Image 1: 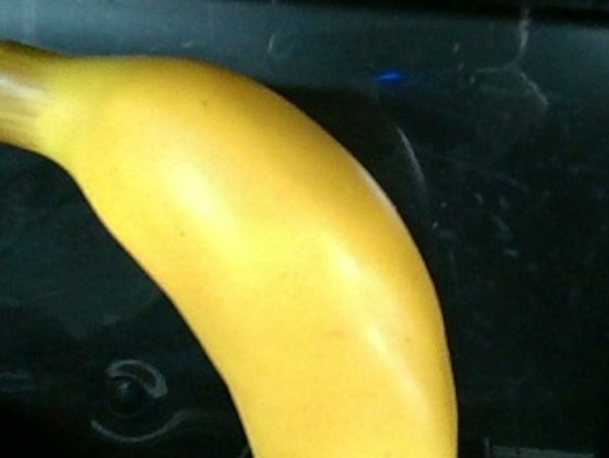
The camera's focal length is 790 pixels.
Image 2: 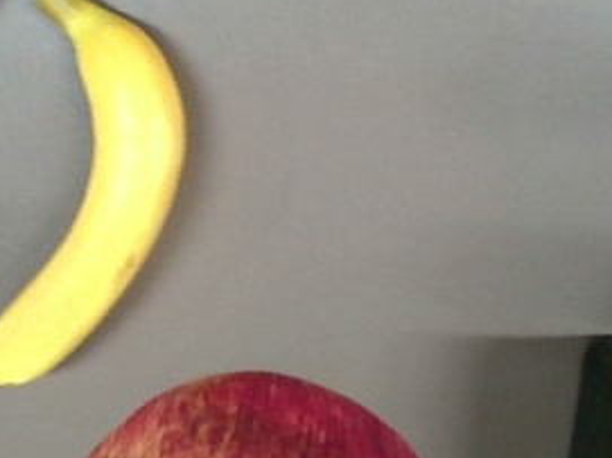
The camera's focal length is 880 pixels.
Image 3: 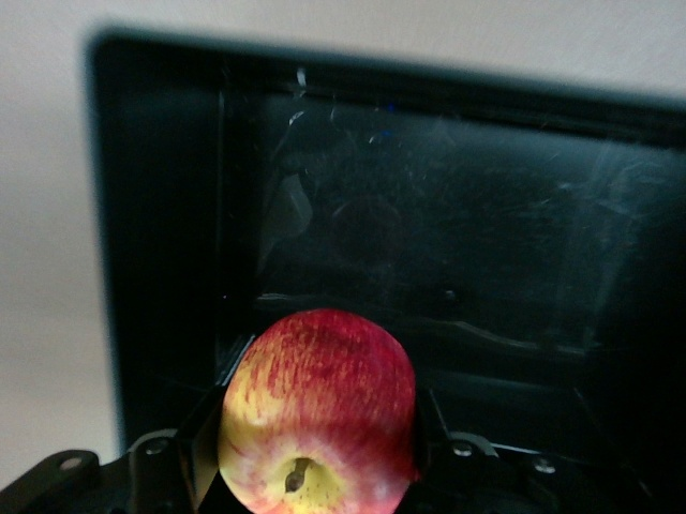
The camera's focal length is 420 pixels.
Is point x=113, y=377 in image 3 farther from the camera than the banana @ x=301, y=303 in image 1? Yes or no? yes
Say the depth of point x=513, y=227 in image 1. roughly 0.190 m
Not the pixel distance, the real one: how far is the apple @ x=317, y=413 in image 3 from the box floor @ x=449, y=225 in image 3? roughly 0.155 m
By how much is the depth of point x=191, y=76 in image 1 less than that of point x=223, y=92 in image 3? 0.093 m
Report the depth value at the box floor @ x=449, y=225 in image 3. roughly 0.245 m
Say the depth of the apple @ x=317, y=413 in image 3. roughly 0.123 m
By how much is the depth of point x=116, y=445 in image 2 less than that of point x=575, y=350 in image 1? 0.051 m
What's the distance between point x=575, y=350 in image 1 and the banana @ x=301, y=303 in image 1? roughly 0.097 m
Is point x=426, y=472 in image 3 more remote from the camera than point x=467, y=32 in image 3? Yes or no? no
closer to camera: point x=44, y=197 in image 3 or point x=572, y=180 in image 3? point x=572, y=180 in image 3
